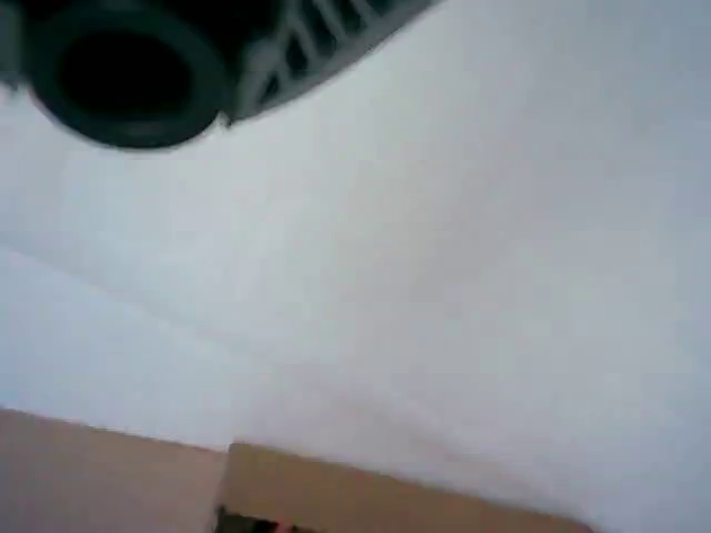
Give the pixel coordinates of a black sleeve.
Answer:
(123, 78)

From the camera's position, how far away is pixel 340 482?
33.0 centimetres

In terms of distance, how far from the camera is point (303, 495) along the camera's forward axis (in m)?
0.325

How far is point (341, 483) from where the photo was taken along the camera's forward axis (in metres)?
0.330
